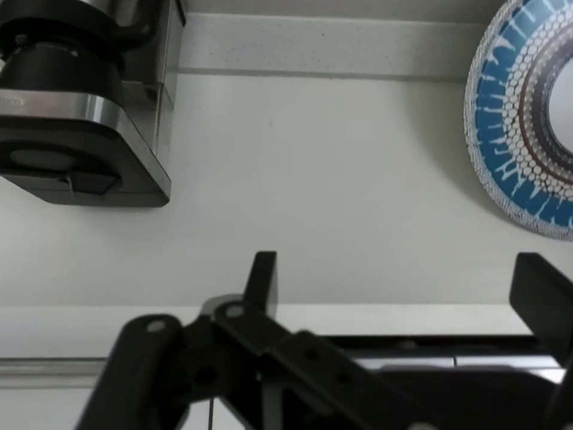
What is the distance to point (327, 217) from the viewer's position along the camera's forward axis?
665mm

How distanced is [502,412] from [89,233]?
26.19 inches

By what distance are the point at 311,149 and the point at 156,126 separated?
23.6cm

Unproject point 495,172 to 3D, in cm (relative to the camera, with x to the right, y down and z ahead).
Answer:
(29.9, -6.1, 61.4)

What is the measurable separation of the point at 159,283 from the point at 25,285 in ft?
0.616

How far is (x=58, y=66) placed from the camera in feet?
1.433

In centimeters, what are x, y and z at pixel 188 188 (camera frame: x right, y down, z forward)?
(-14.7, -4.0, 67.3)

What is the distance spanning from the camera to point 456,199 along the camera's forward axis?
67.4 cm

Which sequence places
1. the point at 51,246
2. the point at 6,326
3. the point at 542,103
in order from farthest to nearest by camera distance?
the point at 51,246, the point at 542,103, the point at 6,326

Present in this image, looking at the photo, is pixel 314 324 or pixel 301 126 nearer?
pixel 314 324

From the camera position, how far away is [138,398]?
0.279 ft

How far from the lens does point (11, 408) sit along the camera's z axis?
0.256m

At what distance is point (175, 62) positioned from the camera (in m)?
0.677

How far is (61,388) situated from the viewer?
0.844ft

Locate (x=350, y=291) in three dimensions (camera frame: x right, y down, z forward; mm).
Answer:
(95, 114, 647)

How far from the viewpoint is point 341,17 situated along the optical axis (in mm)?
698

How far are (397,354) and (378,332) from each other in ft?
0.073

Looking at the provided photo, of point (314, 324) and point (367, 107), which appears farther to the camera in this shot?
point (367, 107)

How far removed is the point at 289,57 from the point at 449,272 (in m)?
0.418

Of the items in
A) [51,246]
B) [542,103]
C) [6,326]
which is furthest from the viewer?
[51,246]

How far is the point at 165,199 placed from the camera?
1.998 feet

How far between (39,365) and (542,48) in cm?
65.5
